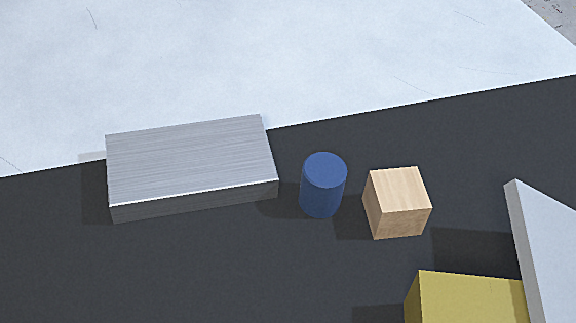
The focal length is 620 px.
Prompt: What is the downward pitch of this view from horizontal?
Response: 53°

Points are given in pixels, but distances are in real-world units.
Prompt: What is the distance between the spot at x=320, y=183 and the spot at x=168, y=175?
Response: 9.0 centimeters

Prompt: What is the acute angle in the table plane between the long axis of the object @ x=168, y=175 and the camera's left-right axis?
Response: 14°

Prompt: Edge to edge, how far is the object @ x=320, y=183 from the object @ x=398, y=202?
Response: 1.4 centimeters

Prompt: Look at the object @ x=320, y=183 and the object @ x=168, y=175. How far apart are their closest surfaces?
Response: 1.3 centimeters

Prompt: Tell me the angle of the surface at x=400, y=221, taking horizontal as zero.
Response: 90°

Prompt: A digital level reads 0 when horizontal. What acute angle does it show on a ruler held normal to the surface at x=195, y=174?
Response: 90°

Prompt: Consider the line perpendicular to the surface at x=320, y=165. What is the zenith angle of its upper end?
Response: 0°

